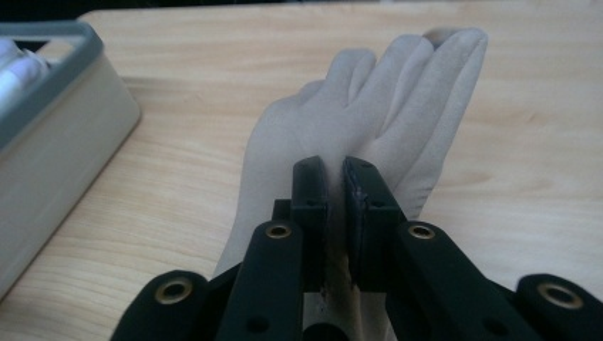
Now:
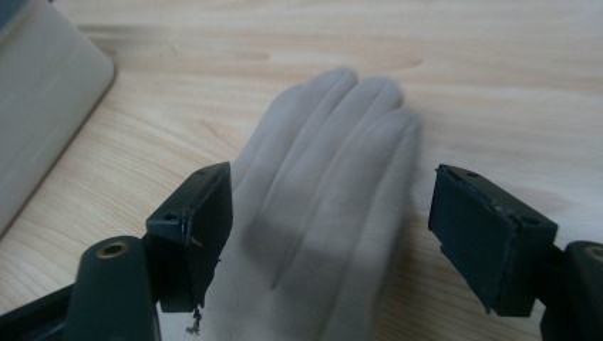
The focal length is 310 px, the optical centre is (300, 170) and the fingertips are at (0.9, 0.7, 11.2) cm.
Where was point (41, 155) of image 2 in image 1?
[83, 178]
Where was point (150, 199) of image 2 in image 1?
[208, 204]
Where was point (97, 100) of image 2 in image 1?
[127, 134]
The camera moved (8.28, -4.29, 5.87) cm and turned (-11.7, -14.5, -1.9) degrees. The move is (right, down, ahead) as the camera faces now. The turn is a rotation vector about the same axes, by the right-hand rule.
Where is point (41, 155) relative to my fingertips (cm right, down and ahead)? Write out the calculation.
Same point in image 1: (83, 178)
Lens distortion: small
Corrected for the turn = (83, 178) rotated by (11.7, 14.5, 1.9) degrees = (183, 112)
Disparity in x = 183 - 41 = 142 px
Pixels from centre = 183 - 300 = -117 px
Depth = (focal length * move right - pixels from centre * move ahead) / disparity = (310 * 8.28 - (-117) * 5.87) / 142 = (2566.8 - (-686.79)) / 142 = 3253.59 / 142 = 22.9 cm
Right of the camera: about -19.3 cm
Down from the camera: about -1.1 cm
From the fingertips = (right, down, depth) - fingertips = (-19.3, -1.1, 22.9) - (0.9, 0.7, 11.2) = (-20.2, -1.8, 11.7) cm
Would closing now pinch that exact spot? no
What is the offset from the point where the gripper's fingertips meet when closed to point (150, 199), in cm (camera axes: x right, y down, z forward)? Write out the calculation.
Same point in image 1: (208, 204)
Lens distortion: small
Corrected for the turn = (208, 204) rotated by (11.7, 14.5, 1.9) degrees = (289, 138)
Disparity in x = 289 - 150 = 139 px
Pixels from centre = 289 - 300 = -11 px
Depth = (focal length * move right - pixels from centre * move ahead) / disparity = (310 * 8.28 - (-11) * 5.87) / 139 = (2566.8 - (-64.57)) / 139 = 2631.37 / 139 = 18.9 cm
Right of the camera: about -9.3 cm
Down from the camera: about 1.8 cm
From the fingertips = (right, down, depth) - fingertips = (-9.3, 1.8, 18.9) - (0.9, 0.7, 11.2) = (-10.2, 1.1, 7.7) cm
Would closing now pinch that exact spot? no
